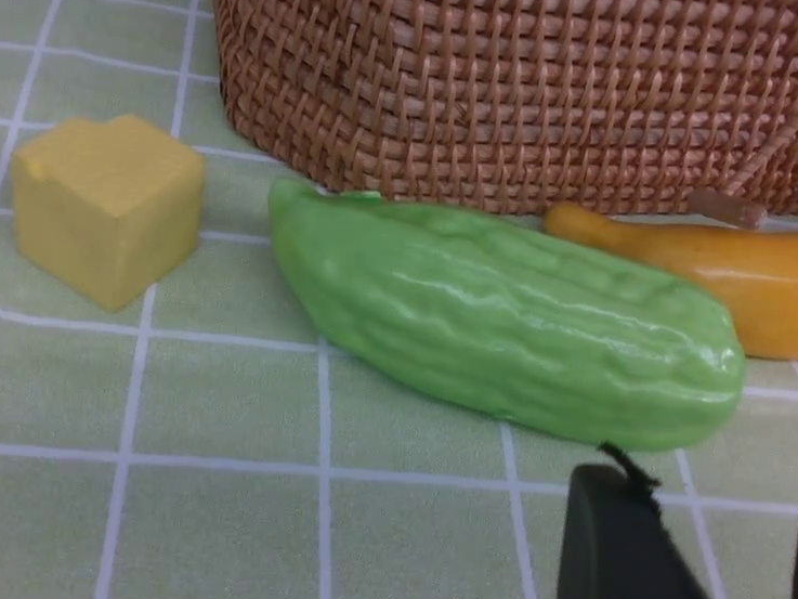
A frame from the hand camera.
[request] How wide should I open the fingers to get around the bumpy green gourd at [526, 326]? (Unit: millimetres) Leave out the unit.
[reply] 48
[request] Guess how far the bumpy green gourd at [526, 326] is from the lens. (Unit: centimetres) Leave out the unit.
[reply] 23.1
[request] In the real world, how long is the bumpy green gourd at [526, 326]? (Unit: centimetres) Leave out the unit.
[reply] 12.3
